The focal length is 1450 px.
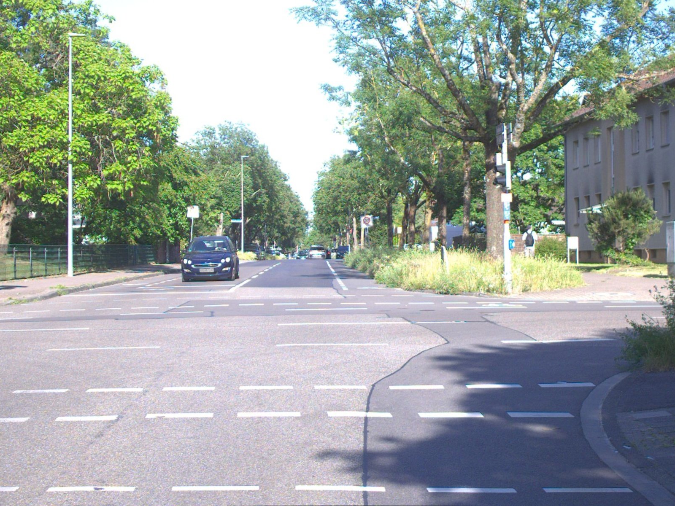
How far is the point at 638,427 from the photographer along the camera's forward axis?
1095 centimetres

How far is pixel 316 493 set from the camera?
819 cm

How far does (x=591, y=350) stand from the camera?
17.6 meters

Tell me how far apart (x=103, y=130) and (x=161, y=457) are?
46253 mm

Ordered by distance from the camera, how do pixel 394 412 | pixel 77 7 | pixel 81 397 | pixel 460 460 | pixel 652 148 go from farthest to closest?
pixel 652 148
pixel 77 7
pixel 81 397
pixel 394 412
pixel 460 460

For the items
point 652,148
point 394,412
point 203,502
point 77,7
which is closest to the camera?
point 203,502

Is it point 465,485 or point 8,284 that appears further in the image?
point 8,284

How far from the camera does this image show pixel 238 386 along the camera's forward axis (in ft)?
44.8

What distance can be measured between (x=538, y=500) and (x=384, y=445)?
2167 millimetres

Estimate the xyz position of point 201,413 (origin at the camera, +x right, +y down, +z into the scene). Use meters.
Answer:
(-1.10, 1.28, 11.61)

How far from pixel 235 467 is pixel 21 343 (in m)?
11.2

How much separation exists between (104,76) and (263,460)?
48.8 meters

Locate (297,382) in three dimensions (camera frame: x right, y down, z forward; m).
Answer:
(-0.39, 1.25, 14.02)

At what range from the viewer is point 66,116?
51098mm

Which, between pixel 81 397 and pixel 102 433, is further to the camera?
pixel 81 397

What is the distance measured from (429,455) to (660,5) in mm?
29750

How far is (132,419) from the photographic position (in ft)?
37.0

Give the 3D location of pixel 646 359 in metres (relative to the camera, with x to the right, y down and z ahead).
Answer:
(3.08, 1.06, 14.37)

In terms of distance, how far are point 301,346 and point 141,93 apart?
35.6 meters

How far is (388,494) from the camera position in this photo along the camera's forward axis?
820 cm

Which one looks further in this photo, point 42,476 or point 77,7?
point 77,7

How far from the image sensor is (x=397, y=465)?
919cm

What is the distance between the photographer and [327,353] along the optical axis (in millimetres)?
17256
